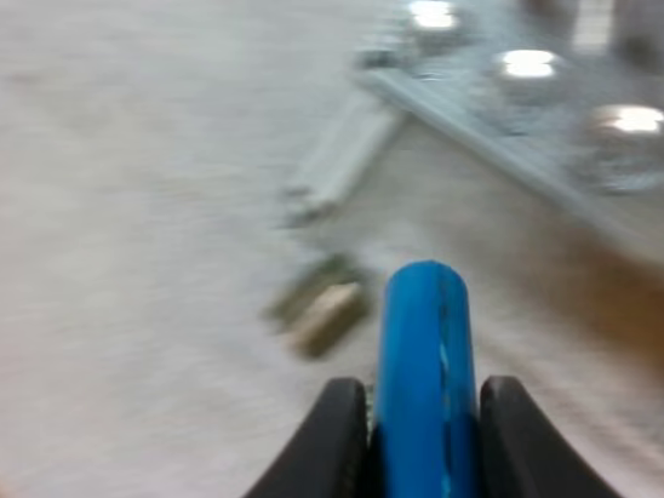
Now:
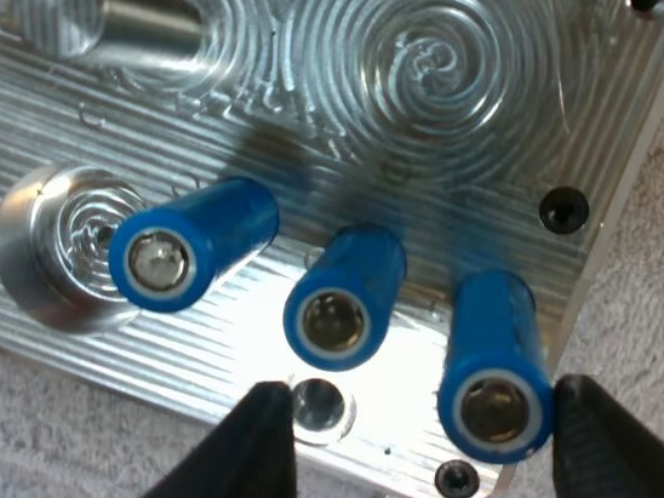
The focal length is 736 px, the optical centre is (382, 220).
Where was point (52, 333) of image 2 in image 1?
[587, 187]
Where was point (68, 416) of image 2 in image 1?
[506, 282]
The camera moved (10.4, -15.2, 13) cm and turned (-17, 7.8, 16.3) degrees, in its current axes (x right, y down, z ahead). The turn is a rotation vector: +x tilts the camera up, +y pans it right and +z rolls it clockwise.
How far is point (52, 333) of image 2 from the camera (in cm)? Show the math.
Match in image 1: (587, 187)
Lens distortion: small
With the camera's turn undone = (587, 187) rotated by (17, -7.8, -16.3) degrees = (443, -81)
Shift in y = -81 − 333 = -414 px
Pixels from centre = -81 − 220 = -301 px
Depth = (focal length × move down − pixels from centre × move ahead) ÷ shift = (736 × (-15.2) − (-301) × 13) ÷ (-414) = (-11187.2 − (-3913)) ÷ (-414) = -7274.2 ÷ (-414) = 17.6 cm
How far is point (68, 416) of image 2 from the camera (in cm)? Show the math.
Match in image 1: (506, 282)
Lens distortion: small
With the camera's turn undone = (506, 282) rotated by (17, -7.8, -16.3) degrees = (388, 41)
Shift in y = 41 − 416 = -375 px
Pixels from centre = 41 − 220 = -179 px
Depth = (focal length × move down − pixels from centre × move ahead) ÷ shift = (736 × (-15.2) − (-179) × 13) ÷ (-375) = (-11187.2 − (-2327)) ÷ (-375) = -8860.2 ÷ (-375) = 23.6 cm
